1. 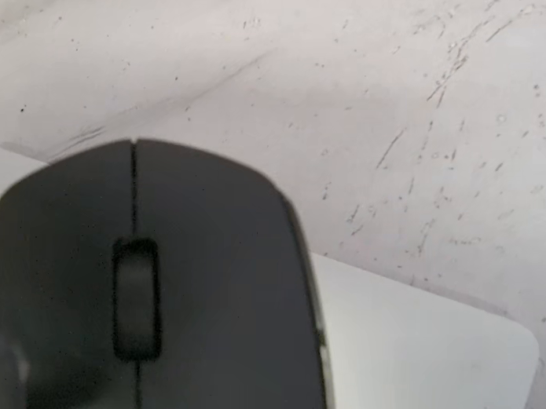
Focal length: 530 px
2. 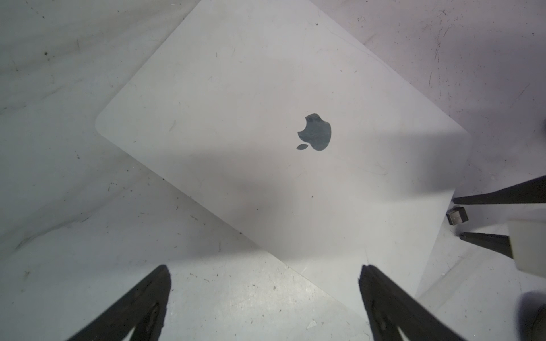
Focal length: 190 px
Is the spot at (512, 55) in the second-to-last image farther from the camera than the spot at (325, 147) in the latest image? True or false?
True.
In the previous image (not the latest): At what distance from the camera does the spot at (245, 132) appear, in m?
0.281m.
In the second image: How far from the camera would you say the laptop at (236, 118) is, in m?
0.167m.
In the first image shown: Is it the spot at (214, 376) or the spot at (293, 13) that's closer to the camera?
The spot at (214, 376).
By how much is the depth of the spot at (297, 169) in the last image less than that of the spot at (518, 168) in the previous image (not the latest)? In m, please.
0.081m.
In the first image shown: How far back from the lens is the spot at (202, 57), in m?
0.305m.
